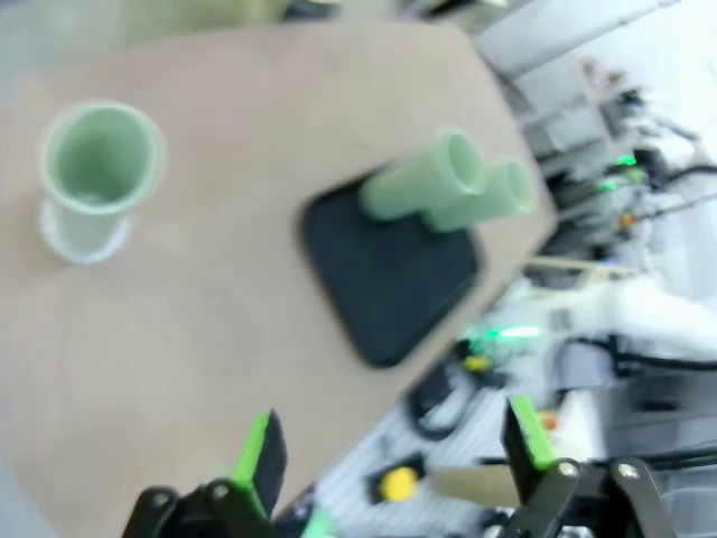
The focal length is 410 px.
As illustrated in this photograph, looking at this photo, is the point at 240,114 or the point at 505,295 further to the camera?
the point at 505,295

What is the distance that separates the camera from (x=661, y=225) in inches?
79.00

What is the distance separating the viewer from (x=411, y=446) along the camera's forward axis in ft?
2.516

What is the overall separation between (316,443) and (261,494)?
0.406 metres

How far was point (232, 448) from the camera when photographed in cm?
41.1

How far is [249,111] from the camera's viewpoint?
50.8cm

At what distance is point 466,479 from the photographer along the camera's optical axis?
0.714 m

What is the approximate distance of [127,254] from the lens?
1.252 feet

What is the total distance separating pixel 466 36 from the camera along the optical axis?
0.980m

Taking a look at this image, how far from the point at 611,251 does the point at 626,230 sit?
0.552 ft

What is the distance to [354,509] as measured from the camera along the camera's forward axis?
0.644m

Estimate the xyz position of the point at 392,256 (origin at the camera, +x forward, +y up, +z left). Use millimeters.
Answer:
(625, 30, -51)

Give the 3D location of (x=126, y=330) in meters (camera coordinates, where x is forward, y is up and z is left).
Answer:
(0.368, -0.055, 0.238)

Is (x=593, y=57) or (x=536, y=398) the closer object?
(x=536, y=398)

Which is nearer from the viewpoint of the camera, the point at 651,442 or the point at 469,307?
the point at 469,307

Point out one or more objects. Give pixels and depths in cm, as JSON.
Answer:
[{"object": "lone cup", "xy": [98, 168], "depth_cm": 31.2}, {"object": "tray", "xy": [392, 281], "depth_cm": 61.5}]

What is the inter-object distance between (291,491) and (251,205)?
1.156ft

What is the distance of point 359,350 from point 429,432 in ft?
1.175
